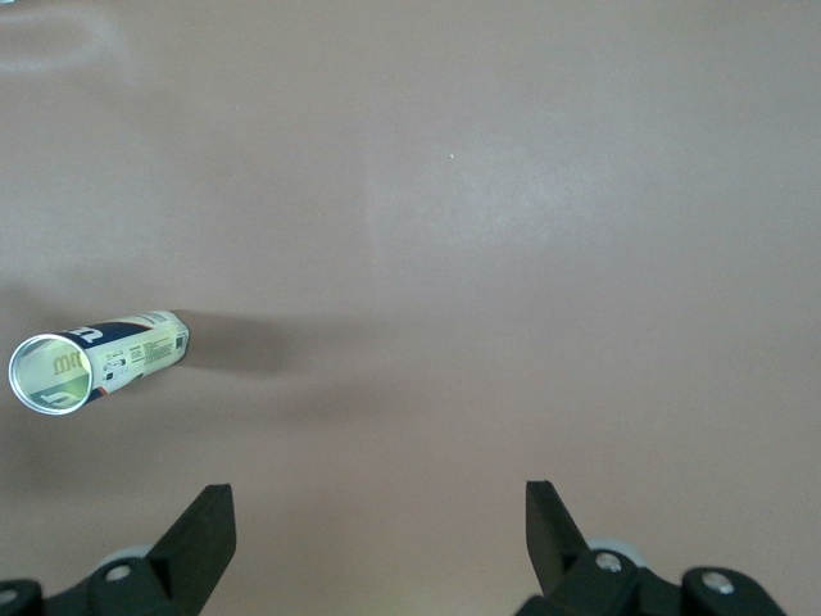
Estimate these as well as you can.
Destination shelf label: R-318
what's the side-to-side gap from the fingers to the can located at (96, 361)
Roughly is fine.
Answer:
left by 28 centimetres
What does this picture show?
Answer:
A printed cylindrical container lies on its side on a plain greyish-beige surface, with two dark gripper fingers at the bottom edge.
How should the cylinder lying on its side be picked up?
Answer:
Grip it gently across its sides so it doesn't get crushed or roll away.
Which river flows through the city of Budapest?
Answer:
The Danube flows through Budapest.
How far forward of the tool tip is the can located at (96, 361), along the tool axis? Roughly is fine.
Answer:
29 centimetres
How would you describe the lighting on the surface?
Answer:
Soft and fairly dim, with blurry shadows
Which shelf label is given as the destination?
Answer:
R-318
